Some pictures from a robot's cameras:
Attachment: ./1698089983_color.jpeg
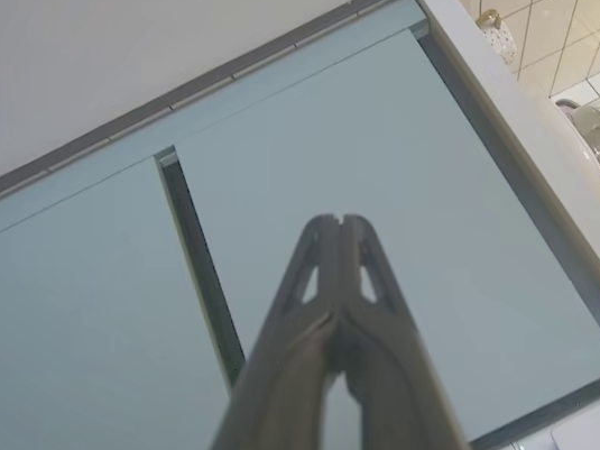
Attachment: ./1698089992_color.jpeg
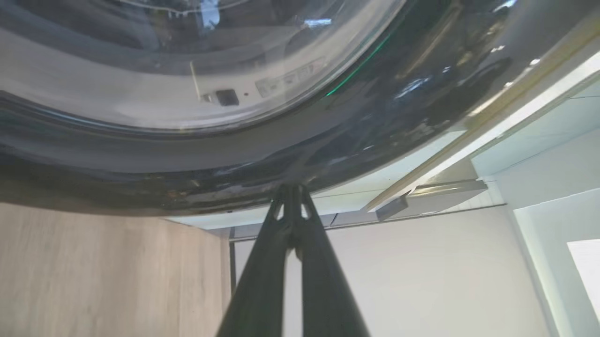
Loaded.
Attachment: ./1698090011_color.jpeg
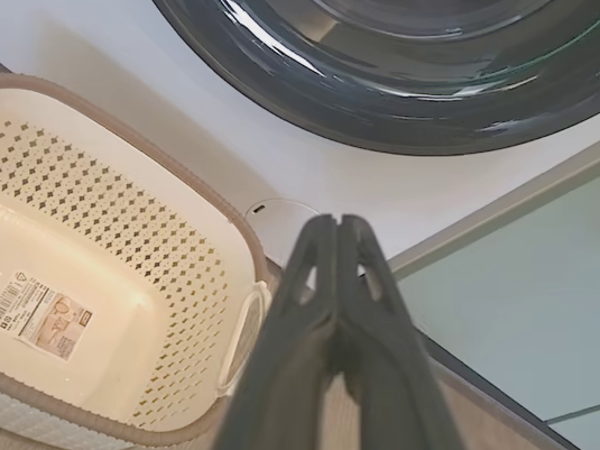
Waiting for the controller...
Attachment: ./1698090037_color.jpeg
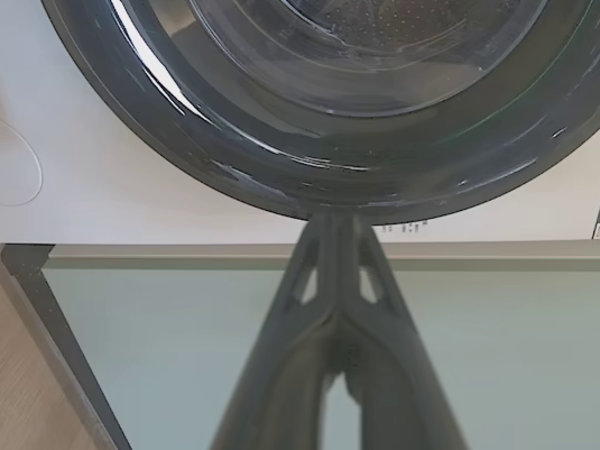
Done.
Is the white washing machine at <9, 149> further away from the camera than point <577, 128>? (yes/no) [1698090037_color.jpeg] Yes
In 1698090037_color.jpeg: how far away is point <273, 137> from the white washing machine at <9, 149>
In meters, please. ~0.275 metres
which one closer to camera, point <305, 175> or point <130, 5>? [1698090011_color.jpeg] Point <130, 5>
